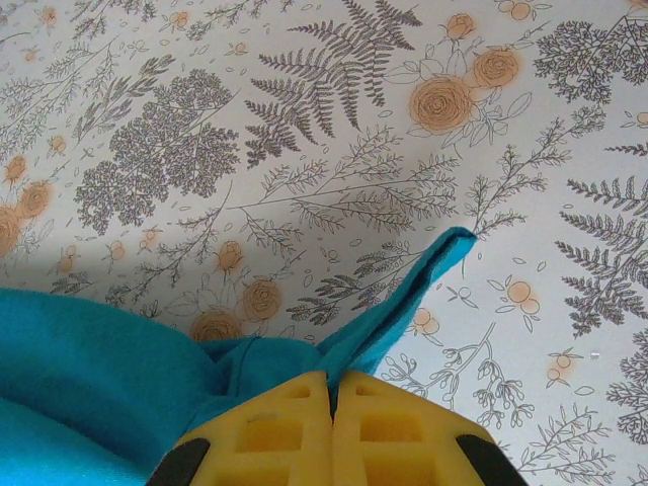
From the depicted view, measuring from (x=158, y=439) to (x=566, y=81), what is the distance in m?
0.32

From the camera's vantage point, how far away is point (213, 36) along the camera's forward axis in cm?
31.1

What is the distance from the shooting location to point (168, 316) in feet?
0.91

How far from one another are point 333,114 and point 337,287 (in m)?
0.12

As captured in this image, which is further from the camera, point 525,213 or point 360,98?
point 360,98

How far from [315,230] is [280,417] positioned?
0.20 meters

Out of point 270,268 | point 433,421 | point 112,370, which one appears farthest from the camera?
point 270,268

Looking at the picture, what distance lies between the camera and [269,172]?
0.28 m

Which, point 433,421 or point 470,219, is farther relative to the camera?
point 470,219

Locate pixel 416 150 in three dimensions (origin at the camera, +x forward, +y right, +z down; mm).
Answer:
(257, 58, -60)

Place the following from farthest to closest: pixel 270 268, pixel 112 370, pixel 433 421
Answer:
pixel 270 268, pixel 112 370, pixel 433 421

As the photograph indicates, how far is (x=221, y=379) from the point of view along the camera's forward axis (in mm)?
240

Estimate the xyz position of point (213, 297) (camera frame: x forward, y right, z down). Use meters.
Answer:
(0.272, -0.078, 0.037)

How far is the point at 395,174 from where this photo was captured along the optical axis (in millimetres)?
258

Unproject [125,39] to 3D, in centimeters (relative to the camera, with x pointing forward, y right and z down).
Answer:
(33.3, -17.2, -17.2)

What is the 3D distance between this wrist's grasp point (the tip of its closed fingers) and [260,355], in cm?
15.6

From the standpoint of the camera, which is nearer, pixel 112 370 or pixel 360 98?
pixel 112 370

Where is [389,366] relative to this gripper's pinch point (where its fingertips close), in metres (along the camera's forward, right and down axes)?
(0.144, 0.036, 0.039)

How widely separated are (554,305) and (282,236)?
0.558 ft

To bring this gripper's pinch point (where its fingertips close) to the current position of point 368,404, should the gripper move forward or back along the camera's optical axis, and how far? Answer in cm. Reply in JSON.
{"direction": "back", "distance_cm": 2.0}

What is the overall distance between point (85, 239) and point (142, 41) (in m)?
0.17

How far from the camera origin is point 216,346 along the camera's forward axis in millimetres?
259

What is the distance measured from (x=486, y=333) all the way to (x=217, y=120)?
0.24m

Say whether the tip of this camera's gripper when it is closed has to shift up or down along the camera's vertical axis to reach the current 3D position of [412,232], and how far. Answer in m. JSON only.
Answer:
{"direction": "up", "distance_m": 0.042}

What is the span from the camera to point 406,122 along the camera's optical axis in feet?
0.86

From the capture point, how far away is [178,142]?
11.86 inches

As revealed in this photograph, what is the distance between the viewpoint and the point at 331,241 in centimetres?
26.0
